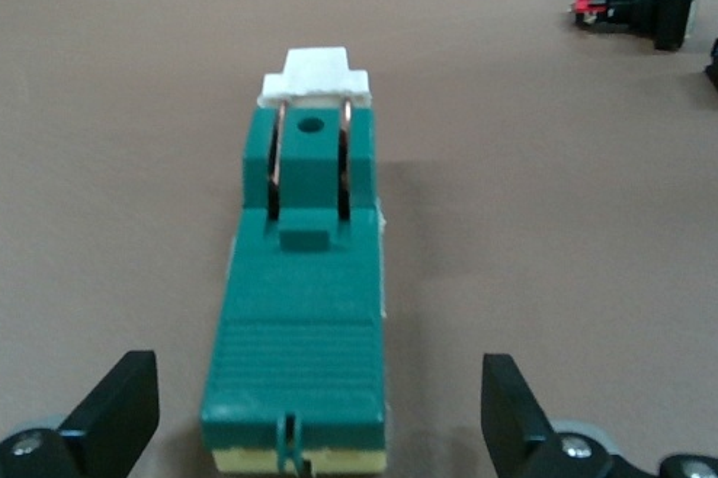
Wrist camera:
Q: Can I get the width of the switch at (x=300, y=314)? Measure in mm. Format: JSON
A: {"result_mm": 44}
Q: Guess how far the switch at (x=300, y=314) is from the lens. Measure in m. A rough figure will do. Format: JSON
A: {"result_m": 0.15}
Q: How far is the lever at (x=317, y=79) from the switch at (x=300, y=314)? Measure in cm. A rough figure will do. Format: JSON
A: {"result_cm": 9}
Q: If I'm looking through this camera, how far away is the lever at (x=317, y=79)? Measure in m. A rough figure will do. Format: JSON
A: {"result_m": 0.20}
